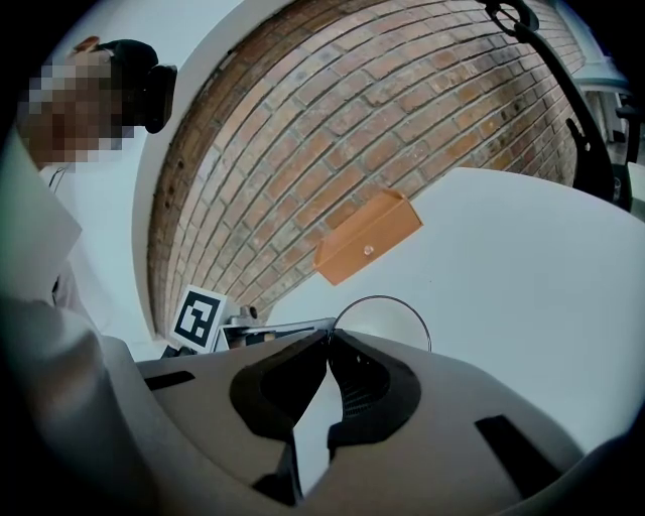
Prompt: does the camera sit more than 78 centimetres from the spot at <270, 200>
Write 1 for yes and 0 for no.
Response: 0

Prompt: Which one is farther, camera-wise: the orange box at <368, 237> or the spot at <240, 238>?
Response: spot at <240, 238>

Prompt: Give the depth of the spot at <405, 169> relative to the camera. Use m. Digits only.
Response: 0.342

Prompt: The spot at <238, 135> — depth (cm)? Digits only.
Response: 32.1

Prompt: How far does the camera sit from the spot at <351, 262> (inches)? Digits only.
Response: 12.8

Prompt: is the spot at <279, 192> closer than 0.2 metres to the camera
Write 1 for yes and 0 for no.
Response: 0

